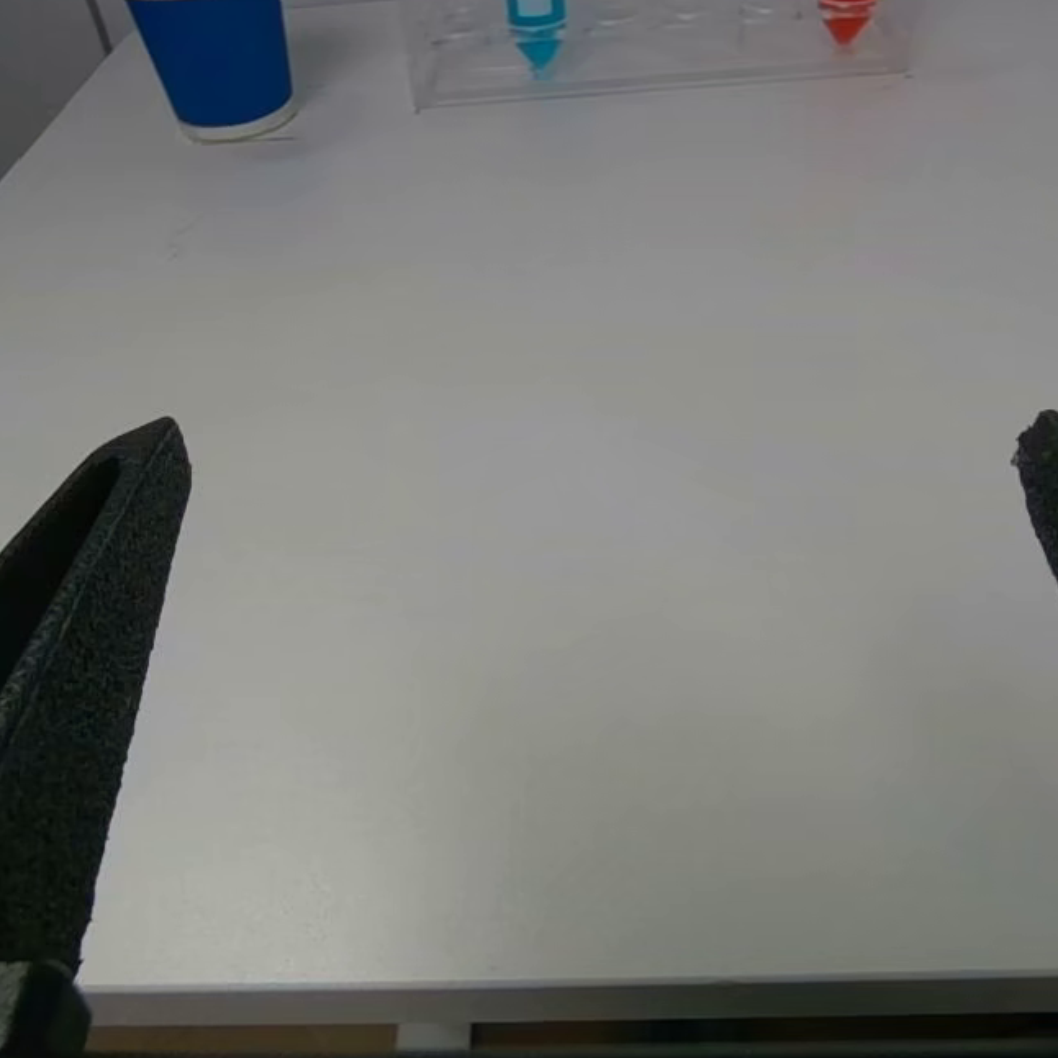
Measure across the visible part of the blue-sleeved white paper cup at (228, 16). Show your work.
Actual span ≈ 6.7 cm
Endpoints: (137, 29), (283, 9)
Span in the image = sqrt((283 - 137)^2 + (29 - 9)^2) = 147 px
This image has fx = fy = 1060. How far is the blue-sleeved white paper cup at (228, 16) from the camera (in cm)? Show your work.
Depth = focal length * actual span / span in the image = 1060 * 6.7 / 147 = 48.3 cm
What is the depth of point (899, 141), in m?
0.445
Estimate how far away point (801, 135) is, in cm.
45.8
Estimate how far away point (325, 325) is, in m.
0.384
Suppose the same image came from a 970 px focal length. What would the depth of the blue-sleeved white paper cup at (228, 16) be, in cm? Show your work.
Depth = focal length * actual span / span in the image = 970 * 6.7 / 147 = 44.2 cm
